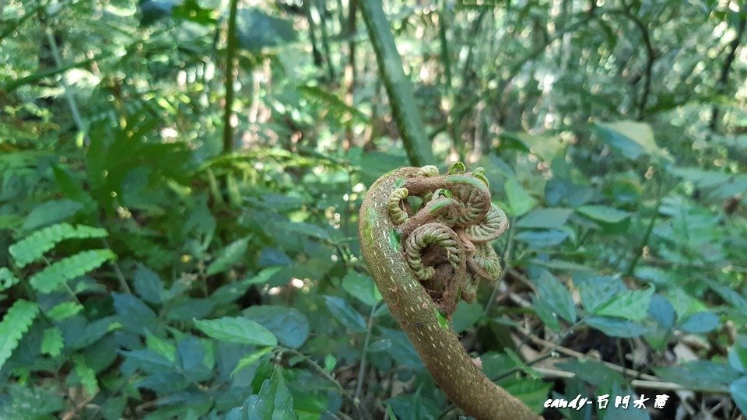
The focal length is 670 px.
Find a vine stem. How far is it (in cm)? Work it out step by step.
Pixel: (364, 353)
Opposite edges: (356, 400), (373, 305)
Span in the image = √((373 - 356)² + (400 - 305)²) = 97 px
Actual span ≈ 8.0 cm
Depth = focal length × actual span / span in the image = 670 × 8.0 / 97 = 55.3 cm
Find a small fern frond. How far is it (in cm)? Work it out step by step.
Pixel: (50, 240)
Opposite edges: (10, 253), (104, 229)
Span in the image = √((104 - 10)² + (253 - 229)²) = 97 px
Actual span ≈ 9.0 cm
Depth = focal length × actual span / span in the image = 670 × 9.0 / 97 = 62.2 cm
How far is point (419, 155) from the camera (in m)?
0.76
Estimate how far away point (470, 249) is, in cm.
46.7
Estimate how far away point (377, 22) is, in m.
0.77
